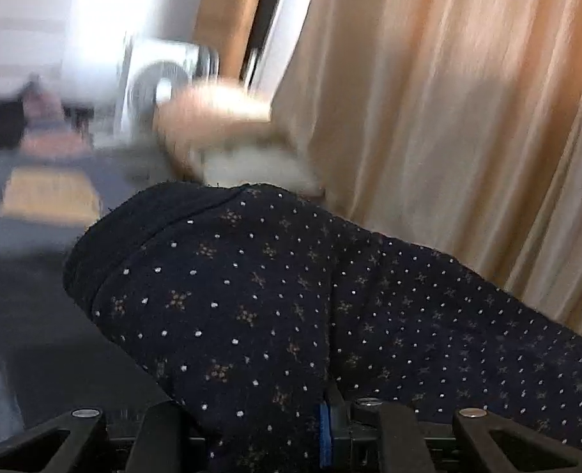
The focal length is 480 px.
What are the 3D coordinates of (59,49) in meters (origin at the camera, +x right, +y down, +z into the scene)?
(-0.803, -0.665, 1.439)

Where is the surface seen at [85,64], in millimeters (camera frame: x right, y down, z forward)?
(-738, -633, 1539)

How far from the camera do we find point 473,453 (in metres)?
0.078

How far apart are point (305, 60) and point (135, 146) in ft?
2.055

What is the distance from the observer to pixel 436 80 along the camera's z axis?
3.674 feet

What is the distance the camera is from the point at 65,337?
0.441m

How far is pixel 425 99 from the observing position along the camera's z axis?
1150 millimetres

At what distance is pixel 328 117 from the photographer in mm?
1294

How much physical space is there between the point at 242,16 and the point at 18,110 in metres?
0.834

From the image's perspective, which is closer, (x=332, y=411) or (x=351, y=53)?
(x=332, y=411)

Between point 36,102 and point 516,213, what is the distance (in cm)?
140.5

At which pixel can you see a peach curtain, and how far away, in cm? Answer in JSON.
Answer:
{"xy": [556, 66], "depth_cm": 88.5}

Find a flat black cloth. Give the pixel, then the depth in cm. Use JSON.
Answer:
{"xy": [45, 341], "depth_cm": 43.4}

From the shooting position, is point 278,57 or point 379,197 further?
point 278,57

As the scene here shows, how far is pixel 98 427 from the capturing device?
3.26 inches

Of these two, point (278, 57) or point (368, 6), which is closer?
point (368, 6)

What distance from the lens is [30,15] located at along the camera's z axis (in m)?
1.310

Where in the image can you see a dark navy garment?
[269,303]

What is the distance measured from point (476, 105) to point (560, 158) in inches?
9.83

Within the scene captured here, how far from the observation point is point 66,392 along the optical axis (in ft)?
1.267
